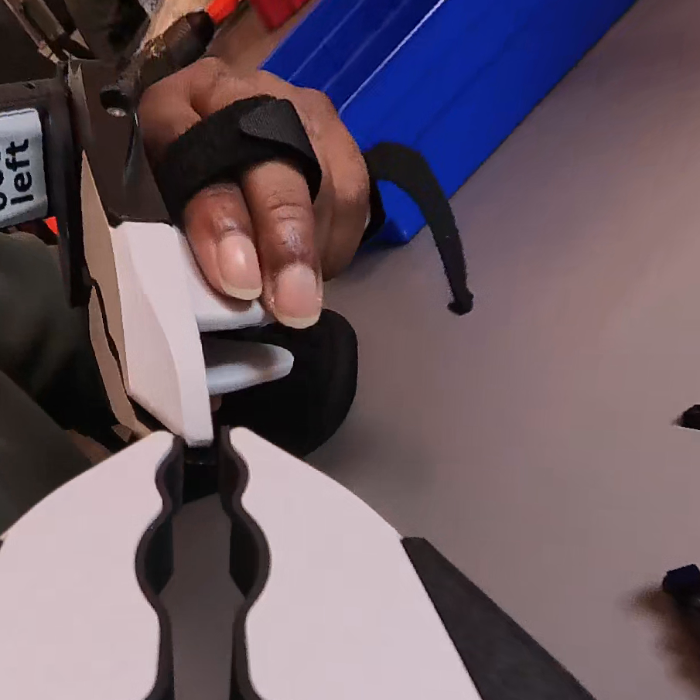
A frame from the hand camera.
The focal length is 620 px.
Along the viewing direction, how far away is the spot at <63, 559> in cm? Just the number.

7.9

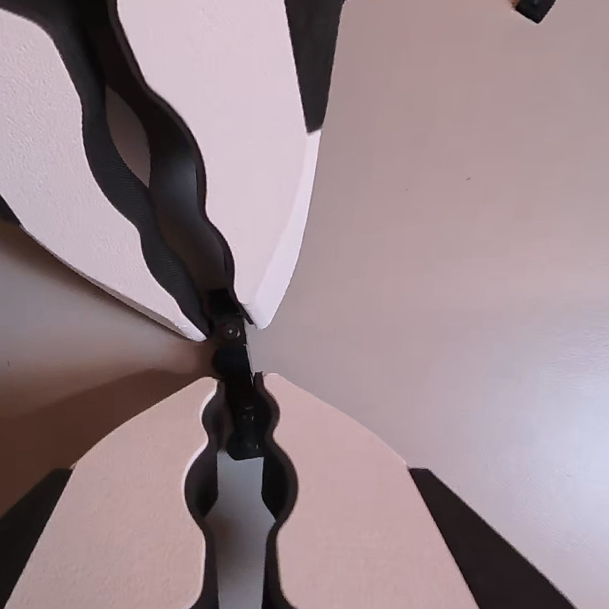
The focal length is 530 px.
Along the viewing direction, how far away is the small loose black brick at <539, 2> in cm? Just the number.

16.9

